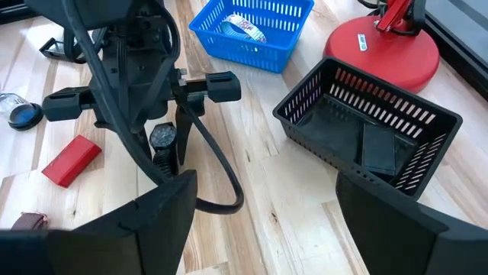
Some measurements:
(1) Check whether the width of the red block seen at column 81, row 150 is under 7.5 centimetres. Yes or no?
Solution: yes
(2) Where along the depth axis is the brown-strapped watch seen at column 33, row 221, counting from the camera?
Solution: 26.4 centimetres
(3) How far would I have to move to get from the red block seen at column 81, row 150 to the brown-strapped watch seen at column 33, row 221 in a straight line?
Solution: 9.1 centimetres
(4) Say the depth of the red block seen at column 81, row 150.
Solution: 31.3 centimetres
